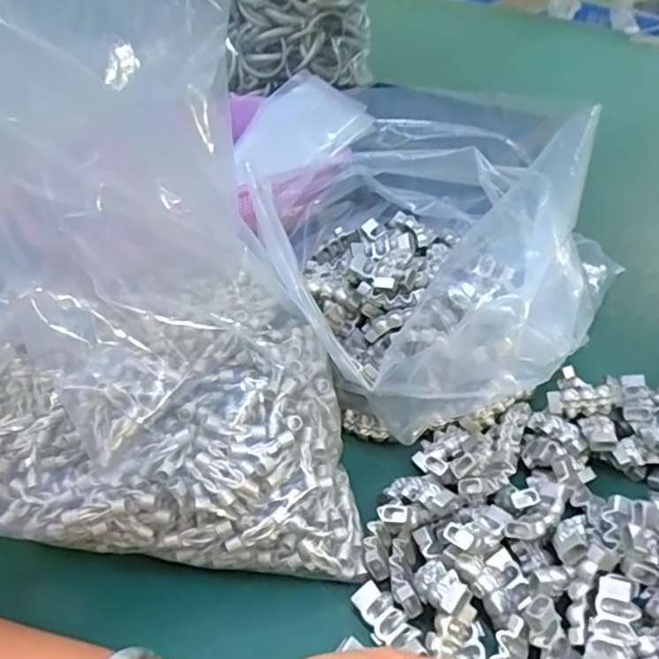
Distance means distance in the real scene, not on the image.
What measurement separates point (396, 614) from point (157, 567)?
132 mm

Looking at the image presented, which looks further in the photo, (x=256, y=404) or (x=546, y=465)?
(x=546, y=465)

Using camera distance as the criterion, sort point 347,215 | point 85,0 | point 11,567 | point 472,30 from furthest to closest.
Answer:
point 472,30 → point 347,215 → point 11,567 → point 85,0

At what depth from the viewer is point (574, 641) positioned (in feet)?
0.929

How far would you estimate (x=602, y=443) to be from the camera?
1.180 feet

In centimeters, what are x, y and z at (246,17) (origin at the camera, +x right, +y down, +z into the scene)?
(-10.3, -39.1, 73.6)

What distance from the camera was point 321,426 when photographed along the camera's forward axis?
33.8cm

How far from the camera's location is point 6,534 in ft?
1.040

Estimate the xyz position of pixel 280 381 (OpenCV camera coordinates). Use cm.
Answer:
(-2.8, 2.9, 33.3)

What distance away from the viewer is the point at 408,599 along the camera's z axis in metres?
0.303

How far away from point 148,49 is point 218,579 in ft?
1.009

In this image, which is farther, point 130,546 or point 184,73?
point 184,73

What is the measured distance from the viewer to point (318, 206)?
1.771 feet

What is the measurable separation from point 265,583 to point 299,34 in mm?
657

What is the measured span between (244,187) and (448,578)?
0.349 m

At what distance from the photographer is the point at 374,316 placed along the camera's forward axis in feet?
1.359

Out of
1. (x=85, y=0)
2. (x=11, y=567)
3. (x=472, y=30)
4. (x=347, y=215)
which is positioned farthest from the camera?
(x=472, y=30)

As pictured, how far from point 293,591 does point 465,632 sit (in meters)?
0.092

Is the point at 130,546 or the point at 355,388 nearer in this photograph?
the point at 130,546

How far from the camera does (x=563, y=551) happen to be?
11.90 inches

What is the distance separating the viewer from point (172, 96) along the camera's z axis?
0.368 metres

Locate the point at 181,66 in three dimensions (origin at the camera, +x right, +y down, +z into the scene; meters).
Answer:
(-0.087, -0.154, 0.344)

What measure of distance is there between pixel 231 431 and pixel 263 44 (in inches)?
23.55
